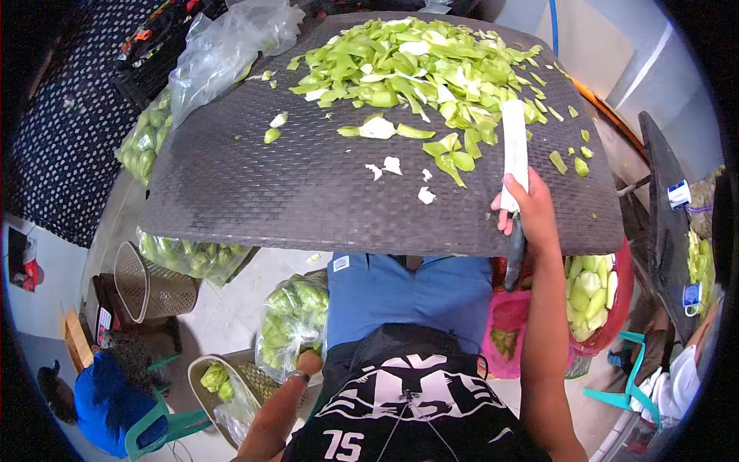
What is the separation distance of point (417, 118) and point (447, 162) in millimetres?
105

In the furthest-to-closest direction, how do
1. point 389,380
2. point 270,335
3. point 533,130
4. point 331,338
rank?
point 270,335 > point 331,338 > point 533,130 > point 389,380

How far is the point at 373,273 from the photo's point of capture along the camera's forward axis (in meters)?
0.522

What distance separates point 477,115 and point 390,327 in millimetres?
446

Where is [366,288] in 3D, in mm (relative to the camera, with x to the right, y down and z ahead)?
(-4, 129, 513)

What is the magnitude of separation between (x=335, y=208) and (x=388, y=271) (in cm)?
21.9

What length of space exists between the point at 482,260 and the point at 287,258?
82.8cm

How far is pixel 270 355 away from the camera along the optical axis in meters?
0.565

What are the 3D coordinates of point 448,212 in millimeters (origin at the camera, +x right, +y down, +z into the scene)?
(122, -26, 346)

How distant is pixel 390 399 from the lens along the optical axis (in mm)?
274

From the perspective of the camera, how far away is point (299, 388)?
0.439m

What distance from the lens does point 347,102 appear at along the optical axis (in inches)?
16.20

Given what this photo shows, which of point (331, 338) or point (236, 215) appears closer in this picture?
point (236, 215)

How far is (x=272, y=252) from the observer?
3.453 feet

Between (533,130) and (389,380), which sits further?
(533,130)

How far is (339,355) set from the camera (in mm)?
471

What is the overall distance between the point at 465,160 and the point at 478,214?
96mm

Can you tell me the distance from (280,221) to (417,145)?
10.22 inches

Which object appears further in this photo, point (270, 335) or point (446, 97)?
point (270, 335)

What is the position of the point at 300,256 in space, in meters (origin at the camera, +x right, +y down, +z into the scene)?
(-0.306, 0.122, 1.054)

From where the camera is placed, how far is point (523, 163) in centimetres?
29.2

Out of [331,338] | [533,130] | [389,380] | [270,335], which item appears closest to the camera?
[389,380]

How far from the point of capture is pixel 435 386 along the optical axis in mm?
300
